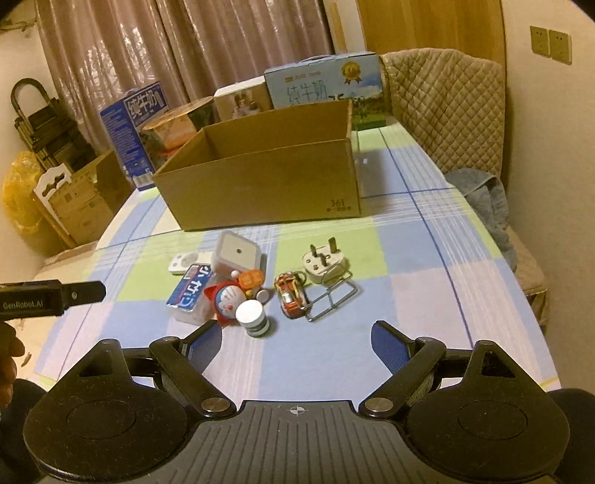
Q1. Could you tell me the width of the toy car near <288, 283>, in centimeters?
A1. 3.0 cm

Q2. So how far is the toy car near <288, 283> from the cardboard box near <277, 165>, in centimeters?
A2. 16.3 cm

